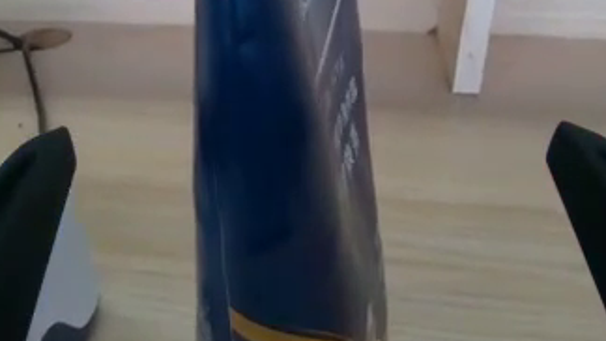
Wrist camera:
> Who is nearer to the camera, the spot at x=173, y=40 or the spot at x=277, y=133?
In this photo, of the spot at x=173, y=40 and the spot at x=277, y=133, the one closer to the camera is the spot at x=277, y=133.
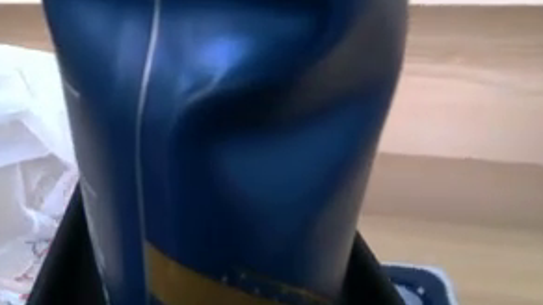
> Who is nearer to the camera, the spot at x=194, y=173 or the spot at x=10, y=205?
In this photo, of the spot at x=194, y=173 and the spot at x=10, y=205, the one closer to the camera is the spot at x=194, y=173.
